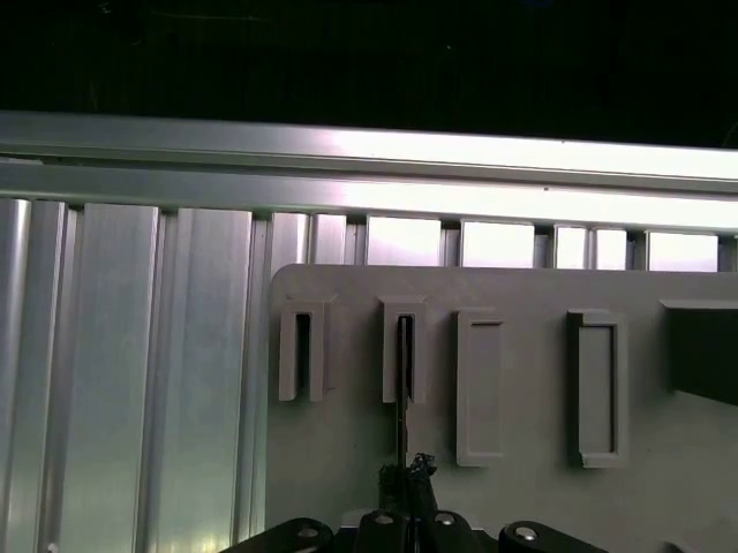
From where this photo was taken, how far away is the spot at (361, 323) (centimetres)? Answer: 18.2
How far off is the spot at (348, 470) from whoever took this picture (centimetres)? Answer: 18.1
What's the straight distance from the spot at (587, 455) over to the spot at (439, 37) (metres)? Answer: 0.907
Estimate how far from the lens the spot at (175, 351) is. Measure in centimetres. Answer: 18.7
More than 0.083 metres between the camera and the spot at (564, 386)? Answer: Yep.
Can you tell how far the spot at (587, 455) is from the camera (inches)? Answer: 6.7
